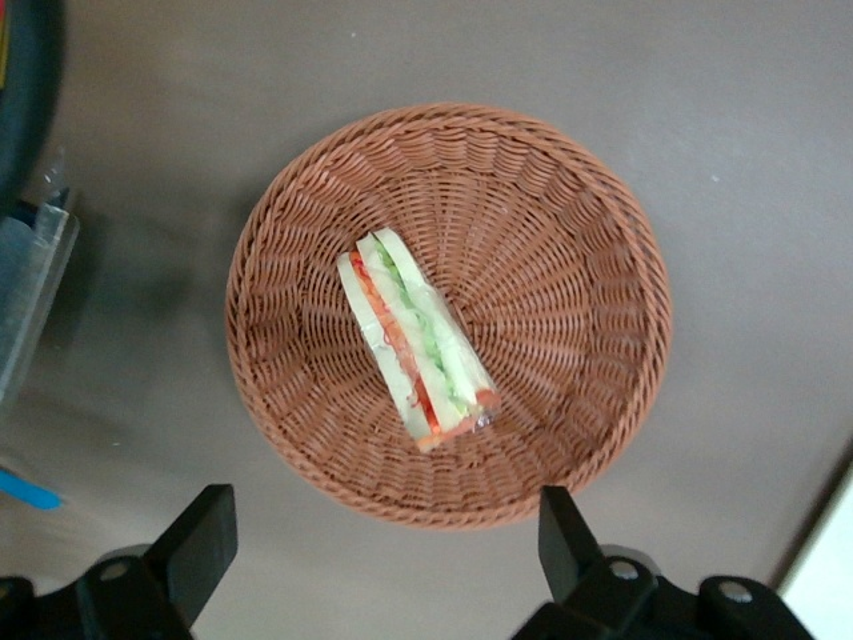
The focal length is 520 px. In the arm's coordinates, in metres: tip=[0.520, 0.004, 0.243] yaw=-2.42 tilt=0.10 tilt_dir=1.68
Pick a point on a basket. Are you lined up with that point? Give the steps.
Basket: pixel (537, 247)
Going straight down, the gripper lands at: (420, 362)
Gap right in the image: about 0.076 m
Gap up in the image: about 0.054 m
Image right, in the arm's axes = (cos(yaw), sin(yaw)) = (cos(-2.42), sin(-2.42)) = (-0.751, -0.661)
Image up, in the arm's axes = (-sin(yaw), cos(yaw)) = (0.661, -0.751)
Move = gap right * image right + gap up * image up = 0.076 * (-0.751, -0.661) + 0.054 * (0.661, -0.751) = (-0.021, -0.091) m
New position = tip + move = (0.520, 0.004) + (-0.021, -0.091) = (0.499, -0.087) m
Distance to move = sqrt((-0.021)^2 + (-0.091)^2) = 0.093 m
Lined up (within 0.02 m)? 0.093 >= 0.02, so no
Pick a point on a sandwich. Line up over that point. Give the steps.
Sandwich: pixel (445, 396)
Going straight down, the gripper lands at: (420, 362)
Gap right in the image: about 0.014 m
Gap up in the image: about -0.015 m
Image right, in the arm's axes = (cos(yaw), sin(yaw)) = (cos(-2.42), sin(-2.42)) = (-0.751, -0.661)
Image up, in the arm's axes = (-sin(yaw), cos(yaw)) = (0.661, -0.751)
Move = gap right * image right + gap up * image up = 0.014 * (-0.751, -0.661) + (-0.015) * (0.661, -0.751) = (-0.020, 0.002) m
New position = tip + move = (0.520, 0.004) + (-0.020, 0.002) = (0.500, 0.006) m
Distance to move = sqrt((-0.020)^2 + 0.002^2) = 0.02010 m
Lined up to begin with (within 0.02 m)? 0.02010 >= 0.02, so no
